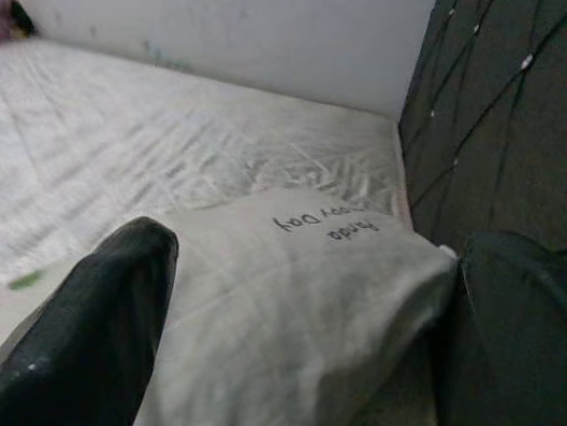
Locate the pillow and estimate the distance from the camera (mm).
(286, 326), 374mm

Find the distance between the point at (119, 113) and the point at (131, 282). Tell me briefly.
About 1091mm.

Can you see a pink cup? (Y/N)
N.

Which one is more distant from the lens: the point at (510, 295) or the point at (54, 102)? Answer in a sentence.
The point at (54, 102) sits farther back.

